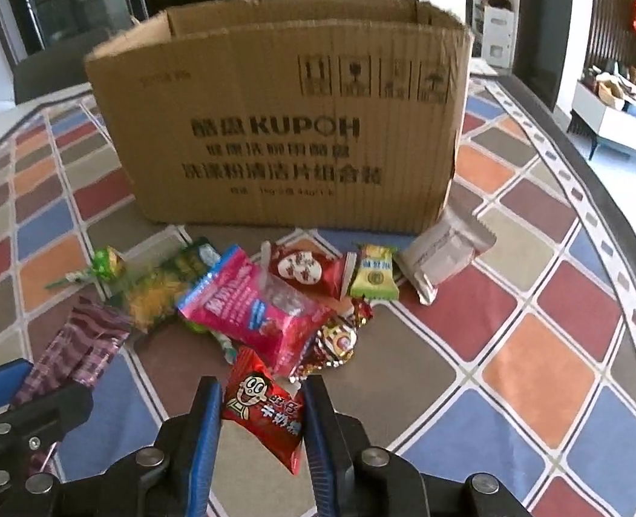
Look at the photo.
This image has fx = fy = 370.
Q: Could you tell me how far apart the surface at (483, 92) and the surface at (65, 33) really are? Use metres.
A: about 1.905 m
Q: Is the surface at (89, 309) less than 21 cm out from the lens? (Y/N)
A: Y
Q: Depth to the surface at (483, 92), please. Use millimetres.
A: about 489 mm
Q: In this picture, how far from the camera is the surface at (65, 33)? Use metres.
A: about 1.302 m
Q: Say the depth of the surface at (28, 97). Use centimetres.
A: about 74.8 cm
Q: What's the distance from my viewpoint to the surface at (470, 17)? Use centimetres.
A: about 289.3 cm
